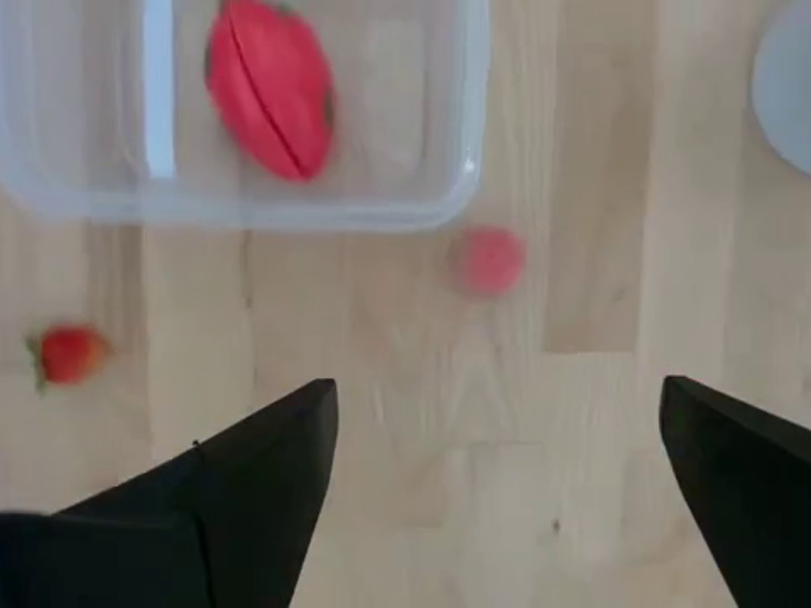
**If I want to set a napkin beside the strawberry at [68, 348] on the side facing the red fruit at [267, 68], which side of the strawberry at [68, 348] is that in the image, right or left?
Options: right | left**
right

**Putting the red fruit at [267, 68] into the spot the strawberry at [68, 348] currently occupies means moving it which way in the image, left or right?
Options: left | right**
left

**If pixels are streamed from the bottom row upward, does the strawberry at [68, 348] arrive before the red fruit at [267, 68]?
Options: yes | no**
yes

